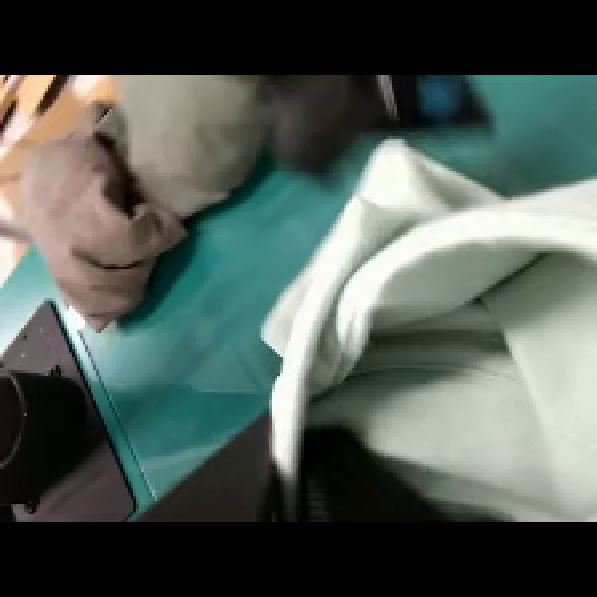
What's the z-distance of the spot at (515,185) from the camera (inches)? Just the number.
15.0
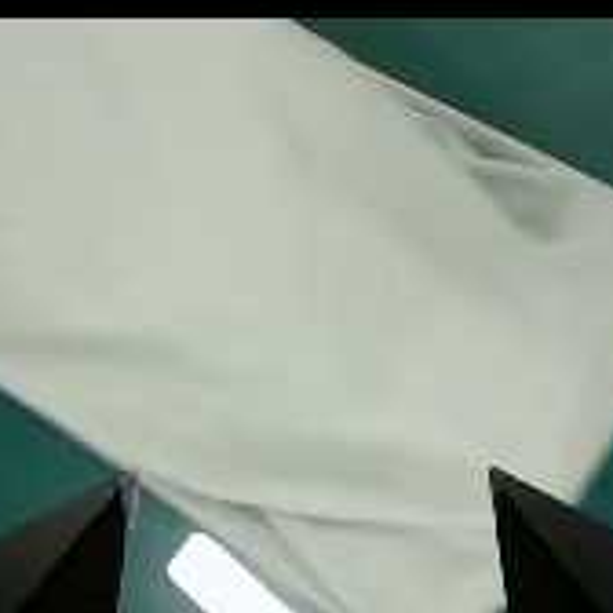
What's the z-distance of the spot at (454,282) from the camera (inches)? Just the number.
13.4
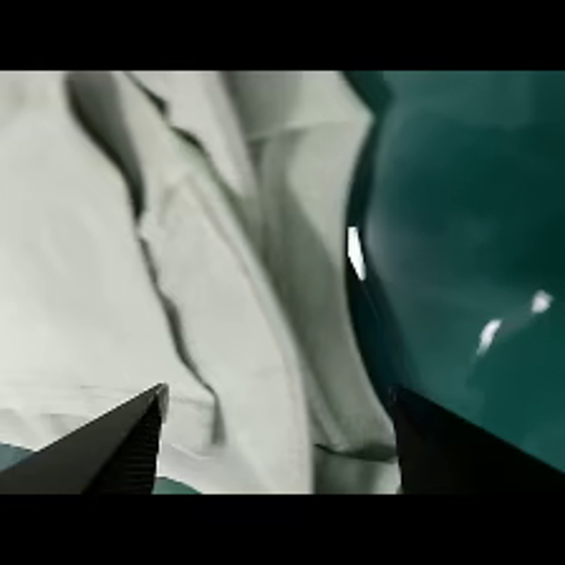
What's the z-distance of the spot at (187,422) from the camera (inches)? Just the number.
10.6
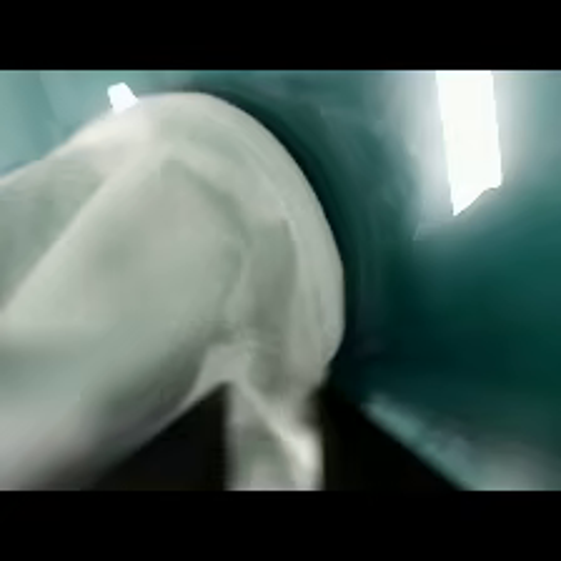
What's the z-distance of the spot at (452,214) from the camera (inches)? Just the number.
4.4
